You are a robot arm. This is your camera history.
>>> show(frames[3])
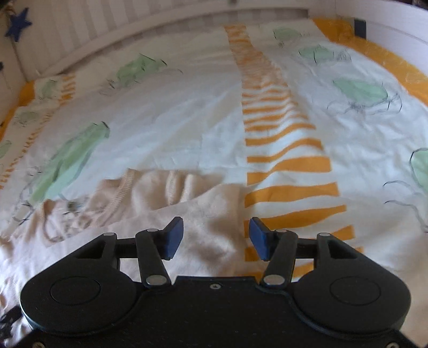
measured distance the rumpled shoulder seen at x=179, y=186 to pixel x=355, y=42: 80.8 centimeters
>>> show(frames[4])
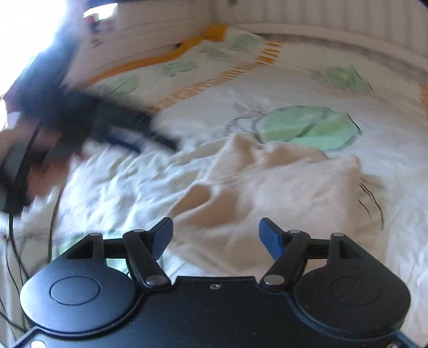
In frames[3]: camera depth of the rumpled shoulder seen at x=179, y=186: 21.1 centimeters
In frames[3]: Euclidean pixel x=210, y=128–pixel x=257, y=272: 21.3 centimeters
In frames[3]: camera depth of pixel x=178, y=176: 22.0 centimeters
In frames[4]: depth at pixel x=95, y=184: 33.1 centimeters
